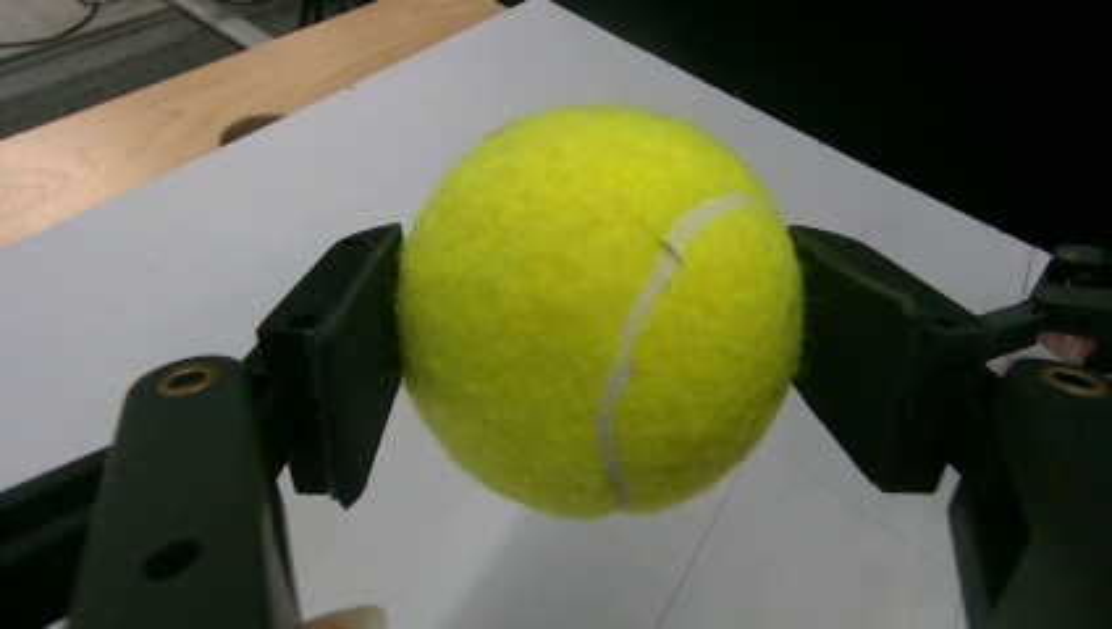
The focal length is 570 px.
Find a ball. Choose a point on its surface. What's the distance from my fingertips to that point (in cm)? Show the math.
Where the fingertips would meet: at (580, 289), depth ≈ 10.8 cm
Ball: at (601, 307), depth ≈ 6.3 cm
Forward = object depth − fingertip depth = 6.3 − 10.8 = -4.5 cm
Right of the fingertips ≈ 0.0 cm
Down from the fingertips ≈ 0.4 cm
Distance = √(forward² + right² + down²) = √((-4.5)² + 0.0² + 0.4²) = 4.5 cm
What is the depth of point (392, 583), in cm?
18.7
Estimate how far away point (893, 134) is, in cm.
56.4
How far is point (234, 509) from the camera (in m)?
0.053
